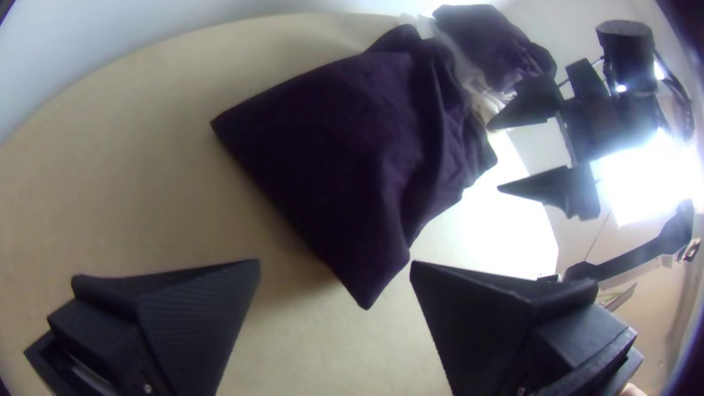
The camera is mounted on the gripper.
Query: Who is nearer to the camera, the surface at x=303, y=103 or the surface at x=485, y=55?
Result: the surface at x=303, y=103
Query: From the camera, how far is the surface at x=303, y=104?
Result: about 185 mm
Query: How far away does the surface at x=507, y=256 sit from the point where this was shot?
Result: about 353 mm
